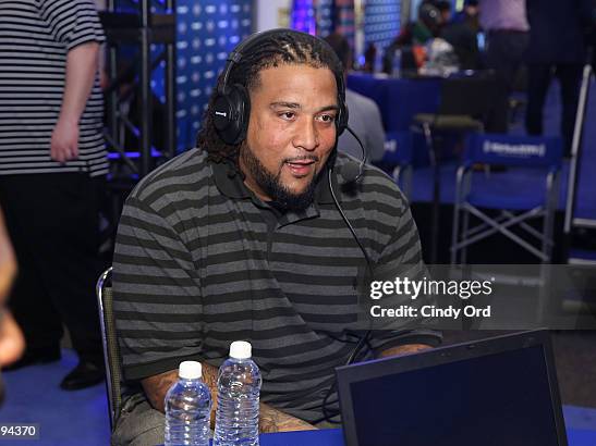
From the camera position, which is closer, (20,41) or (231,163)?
(231,163)

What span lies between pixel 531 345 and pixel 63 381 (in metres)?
2.53

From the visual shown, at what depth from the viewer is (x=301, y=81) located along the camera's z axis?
69.3 inches

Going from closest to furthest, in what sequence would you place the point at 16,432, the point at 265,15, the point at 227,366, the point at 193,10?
the point at 227,366 < the point at 16,432 < the point at 193,10 < the point at 265,15

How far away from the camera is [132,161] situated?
172 inches

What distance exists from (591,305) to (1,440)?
8.39 ft

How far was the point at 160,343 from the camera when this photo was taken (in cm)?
170

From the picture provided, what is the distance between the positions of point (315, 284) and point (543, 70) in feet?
17.5

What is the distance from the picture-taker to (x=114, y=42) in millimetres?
4117

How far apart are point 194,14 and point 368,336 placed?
529 cm

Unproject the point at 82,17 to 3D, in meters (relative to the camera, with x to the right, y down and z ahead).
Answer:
(-0.71, -0.68, 3.07)

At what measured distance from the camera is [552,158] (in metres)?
4.74

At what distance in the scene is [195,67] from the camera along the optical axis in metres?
6.94

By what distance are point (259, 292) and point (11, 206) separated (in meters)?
1.75

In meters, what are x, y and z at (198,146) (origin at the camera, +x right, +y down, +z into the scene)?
(-0.21, -0.16, 1.92)

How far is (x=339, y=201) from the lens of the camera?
1885mm

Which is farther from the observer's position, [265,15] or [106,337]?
[265,15]

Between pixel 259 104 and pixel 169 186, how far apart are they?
0.77 feet

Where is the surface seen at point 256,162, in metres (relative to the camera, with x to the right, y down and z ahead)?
(-0.08, -0.12, 1.83)

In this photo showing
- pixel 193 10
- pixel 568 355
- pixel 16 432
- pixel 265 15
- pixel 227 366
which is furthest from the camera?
pixel 265 15

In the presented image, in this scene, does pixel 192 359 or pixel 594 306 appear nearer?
pixel 192 359

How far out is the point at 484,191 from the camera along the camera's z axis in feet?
20.8

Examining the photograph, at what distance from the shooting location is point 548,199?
4645 mm
